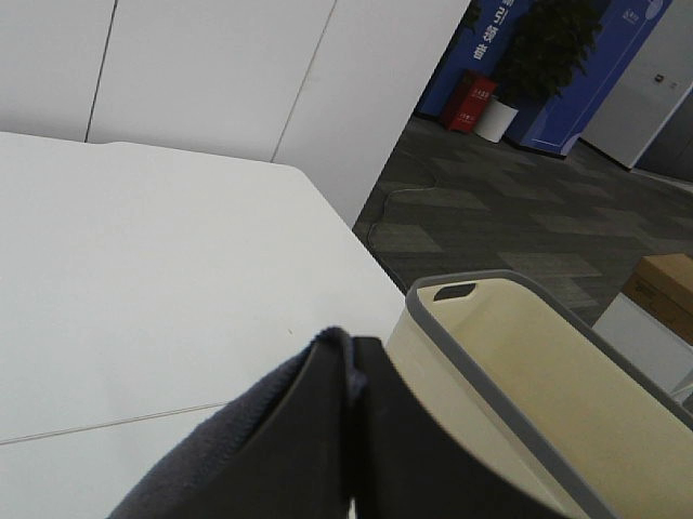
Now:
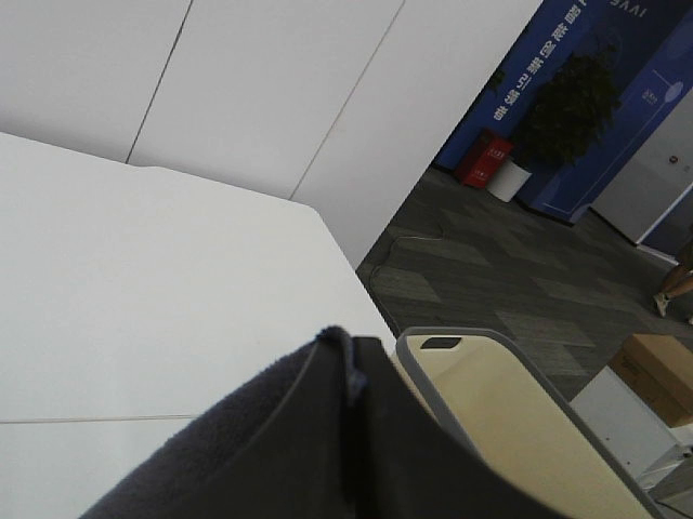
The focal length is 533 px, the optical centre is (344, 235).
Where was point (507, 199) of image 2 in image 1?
[496, 139]
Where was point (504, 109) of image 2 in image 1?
[483, 47]
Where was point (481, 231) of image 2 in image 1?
[474, 176]
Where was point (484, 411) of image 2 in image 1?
[509, 357]
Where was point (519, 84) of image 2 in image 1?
[496, 19]
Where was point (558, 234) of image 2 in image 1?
[551, 168]
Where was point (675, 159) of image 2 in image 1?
[660, 77]
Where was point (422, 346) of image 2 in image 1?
[435, 298]
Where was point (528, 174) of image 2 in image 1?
[515, 111]
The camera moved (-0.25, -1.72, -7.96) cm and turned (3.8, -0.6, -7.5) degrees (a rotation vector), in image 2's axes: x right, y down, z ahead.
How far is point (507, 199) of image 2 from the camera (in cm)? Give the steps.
Same point in image 1: (496, 139)
Lens distortion: small
Corrected for the turn = (496, 139) rotated by (-3.8, 0.6, 7.5) degrees = (510, 196)
Shift in x = 510 - 507 = 3 px, too small to triangulate
Depth by eye ≈ 539.9 cm
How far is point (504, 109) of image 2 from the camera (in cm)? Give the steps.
Same point in image 1: (483, 47)
Lens distortion: small
Corrected for the turn = (483, 47) rotated by (-3.8, 0.6, 7.5) degrees = (507, 105)
Shift in y = 105 - 109 = -4 px, too small to triangulate
Depth by eye ≈ 505.8 cm
